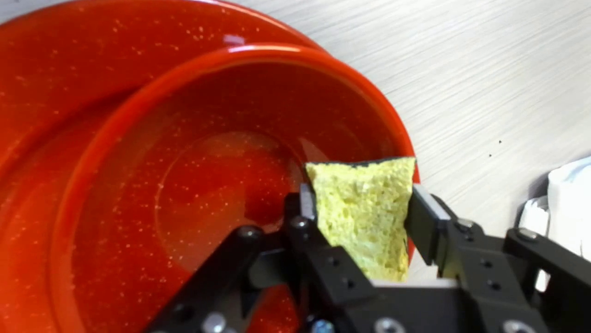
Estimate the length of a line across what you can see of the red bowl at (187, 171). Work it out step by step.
Real size ≈ 14.0 cm
Opposite edges: (49, 266), (356, 72)
Apparent size = √((356 - 49)² + (266 - 72)²) = 363 px
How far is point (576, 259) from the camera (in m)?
0.106
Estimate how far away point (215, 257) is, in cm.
10.6
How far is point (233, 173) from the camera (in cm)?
17.8
